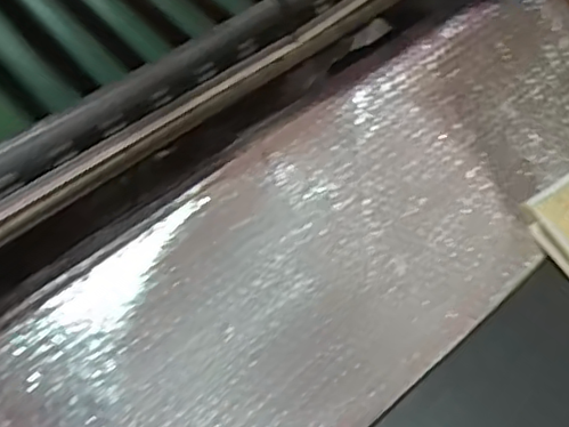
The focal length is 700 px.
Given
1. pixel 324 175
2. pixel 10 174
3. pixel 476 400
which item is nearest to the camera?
pixel 10 174

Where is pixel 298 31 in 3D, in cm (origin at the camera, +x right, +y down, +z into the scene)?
(1.5, -18.8, 72.5)

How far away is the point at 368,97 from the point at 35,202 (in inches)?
14.73

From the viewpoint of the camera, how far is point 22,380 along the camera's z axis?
68.8 centimetres

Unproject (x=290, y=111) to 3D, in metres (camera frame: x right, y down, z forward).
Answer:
(0.008, -0.117, 0.805)

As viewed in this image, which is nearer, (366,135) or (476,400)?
(476,400)

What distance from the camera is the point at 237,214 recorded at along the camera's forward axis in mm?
766

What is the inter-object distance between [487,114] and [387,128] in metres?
0.131

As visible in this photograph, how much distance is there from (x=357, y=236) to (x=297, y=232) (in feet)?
0.218

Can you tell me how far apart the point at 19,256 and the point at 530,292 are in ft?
1.694

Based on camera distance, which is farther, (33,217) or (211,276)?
(211,276)

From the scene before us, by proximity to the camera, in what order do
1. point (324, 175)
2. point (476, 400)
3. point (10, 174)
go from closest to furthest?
point (10, 174), point (476, 400), point (324, 175)

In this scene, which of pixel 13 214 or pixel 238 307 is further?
pixel 238 307

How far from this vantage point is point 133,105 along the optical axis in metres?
0.661

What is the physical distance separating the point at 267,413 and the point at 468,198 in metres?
0.319

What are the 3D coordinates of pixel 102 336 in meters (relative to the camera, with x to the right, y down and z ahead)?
(-0.165, 0.113, 0.704)

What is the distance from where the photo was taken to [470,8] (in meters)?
0.880

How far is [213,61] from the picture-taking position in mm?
686

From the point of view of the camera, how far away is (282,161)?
0.793m

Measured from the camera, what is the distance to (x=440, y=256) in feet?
2.524

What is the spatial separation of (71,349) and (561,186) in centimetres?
55.4

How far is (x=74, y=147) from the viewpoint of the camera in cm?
65.1

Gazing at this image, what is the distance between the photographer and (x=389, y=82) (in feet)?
2.718
